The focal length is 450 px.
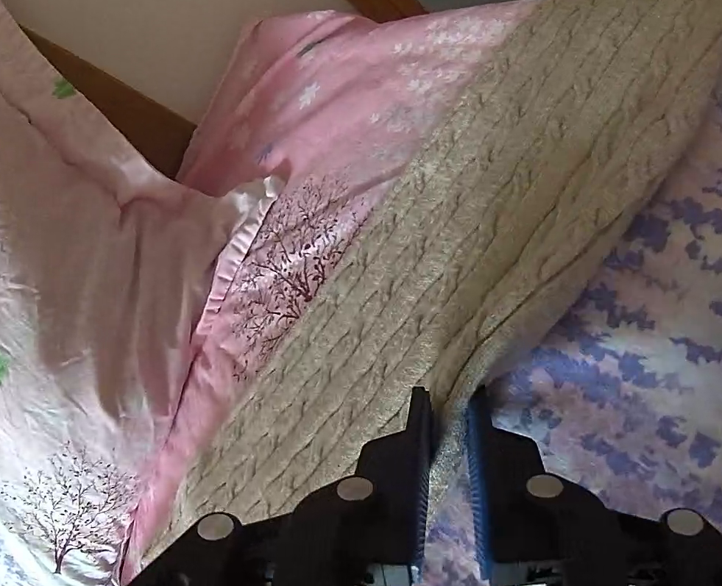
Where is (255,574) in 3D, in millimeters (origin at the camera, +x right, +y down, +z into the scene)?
(-21, 50, 69)

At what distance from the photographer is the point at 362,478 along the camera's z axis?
85 millimetres

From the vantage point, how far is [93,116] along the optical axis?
260 mm

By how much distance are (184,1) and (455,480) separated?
0.462 meters

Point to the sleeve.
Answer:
[524, 220]

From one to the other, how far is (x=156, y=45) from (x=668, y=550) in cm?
48.4

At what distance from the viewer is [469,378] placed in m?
0.119

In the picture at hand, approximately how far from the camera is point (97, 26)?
31.8 cm

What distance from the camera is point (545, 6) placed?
158 millimetres

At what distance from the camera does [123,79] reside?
1.156 ft

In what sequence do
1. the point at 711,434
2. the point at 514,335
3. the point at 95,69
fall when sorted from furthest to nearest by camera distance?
the point at 95,69 → the point at 514,335 → the point at 711,434

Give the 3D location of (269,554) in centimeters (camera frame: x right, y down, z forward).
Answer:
(-1.8, 4.5, 7.0)

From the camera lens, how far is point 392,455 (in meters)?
0.092

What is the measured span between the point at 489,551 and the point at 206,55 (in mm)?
462

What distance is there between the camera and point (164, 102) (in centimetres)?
38.6

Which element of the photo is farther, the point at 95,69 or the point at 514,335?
the point at 95,69

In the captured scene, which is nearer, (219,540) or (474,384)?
(219,540)

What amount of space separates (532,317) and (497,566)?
7.0cm
